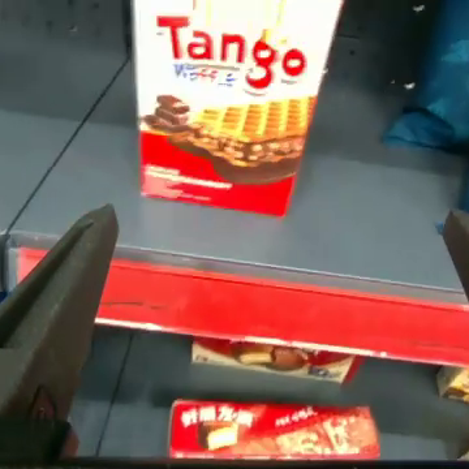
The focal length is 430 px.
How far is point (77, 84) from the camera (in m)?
0.381
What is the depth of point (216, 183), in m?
0.268
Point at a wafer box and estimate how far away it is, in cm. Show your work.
Pixel: (228, 106)
Opposite edges: (137, 108), (314, 108)
Size in pixels = 314 − 137 = 177 px
True size ≈ 9.8 cm
Distance = focal length × true size / size in pixels = 430 × 9.8 / 177 = 23.8 cm
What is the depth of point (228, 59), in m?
0.215
